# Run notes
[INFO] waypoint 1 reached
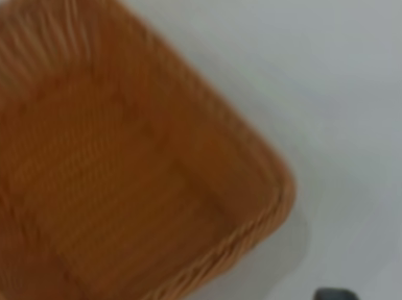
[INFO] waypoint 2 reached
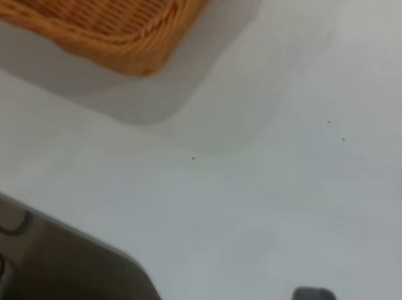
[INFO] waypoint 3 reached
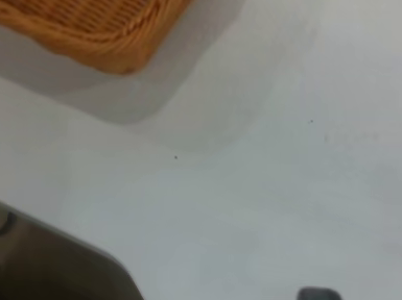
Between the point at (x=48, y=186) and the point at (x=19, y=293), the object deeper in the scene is the point at (x=19, y=293).
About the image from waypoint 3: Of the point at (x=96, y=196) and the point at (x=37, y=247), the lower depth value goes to the point at (x=96, y=196).
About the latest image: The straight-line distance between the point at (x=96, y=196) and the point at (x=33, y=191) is 1.7 inches.
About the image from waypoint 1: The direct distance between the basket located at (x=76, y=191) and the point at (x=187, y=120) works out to 4.3 inches.
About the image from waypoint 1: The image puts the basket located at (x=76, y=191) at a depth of 19.3 inches.
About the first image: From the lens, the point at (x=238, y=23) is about 21.9 inches away.
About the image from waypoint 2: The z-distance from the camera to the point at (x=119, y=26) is 18.9 inches.
